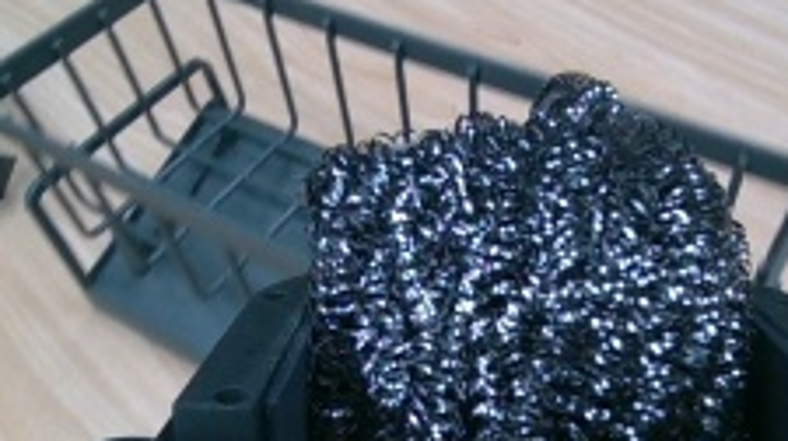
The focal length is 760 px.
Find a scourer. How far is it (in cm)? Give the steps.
Location: (530, 264)
Edge pixels: (315, 351), (746, 345)
Apparent size = √((746 - 315)² + (351 - 345)²) = 431 px
True size ≈ 4.8 cm
Depth = focal length × true size / apparent size = 760 × 4.8 / 431 = 8.5 cm
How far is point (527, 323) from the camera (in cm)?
8.0
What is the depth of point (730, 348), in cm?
8.3
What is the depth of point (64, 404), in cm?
27.7
